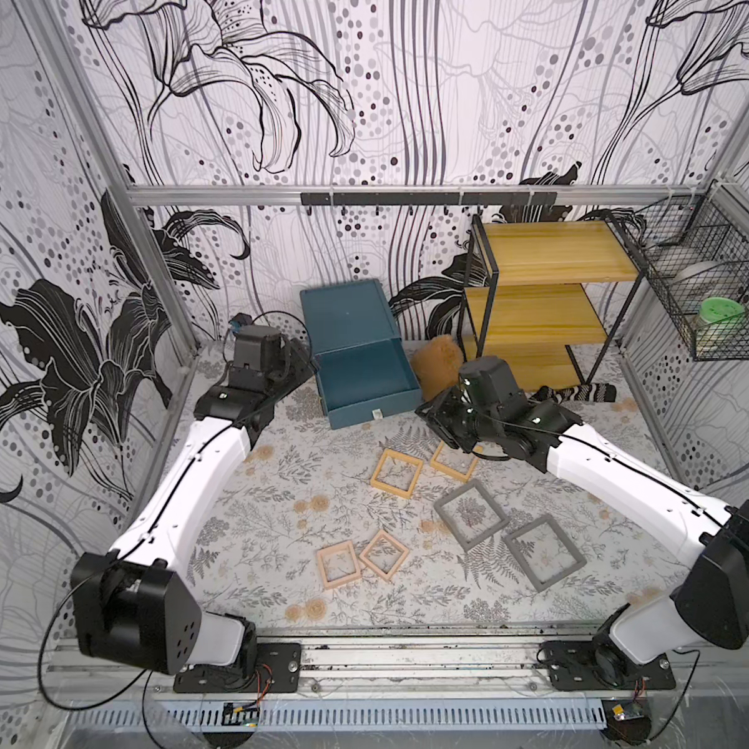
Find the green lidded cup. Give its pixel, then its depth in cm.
(719, 320), 73.2 cm
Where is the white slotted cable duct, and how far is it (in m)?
(162, 714), 0.718 m
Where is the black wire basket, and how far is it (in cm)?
(734, 289), 90.6 cm
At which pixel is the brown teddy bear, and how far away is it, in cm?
(443, 351), 103.7 cm
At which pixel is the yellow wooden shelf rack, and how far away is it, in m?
(598, 254), 0.992 m
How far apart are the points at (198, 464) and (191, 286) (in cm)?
76.4
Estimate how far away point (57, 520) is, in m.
0.780
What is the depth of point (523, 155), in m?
0.899
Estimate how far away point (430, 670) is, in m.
0.755
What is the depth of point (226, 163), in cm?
90.2
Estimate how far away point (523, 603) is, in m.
0.818
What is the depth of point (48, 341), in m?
0.749
